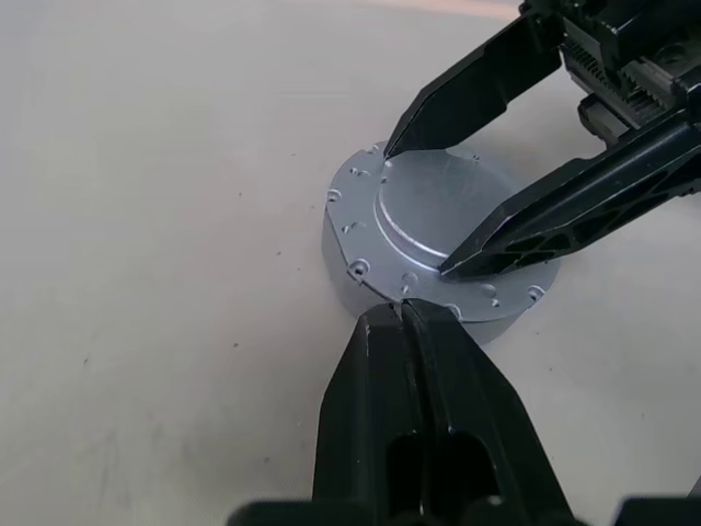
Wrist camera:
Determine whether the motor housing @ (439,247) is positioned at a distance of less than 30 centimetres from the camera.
Yes

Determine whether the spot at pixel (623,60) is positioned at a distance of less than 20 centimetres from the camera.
Yes

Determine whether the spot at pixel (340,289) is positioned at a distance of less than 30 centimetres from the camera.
Yes

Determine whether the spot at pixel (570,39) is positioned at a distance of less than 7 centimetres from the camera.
No

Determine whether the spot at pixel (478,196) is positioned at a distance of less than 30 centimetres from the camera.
Yes

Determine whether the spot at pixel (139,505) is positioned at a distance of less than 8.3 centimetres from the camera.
No

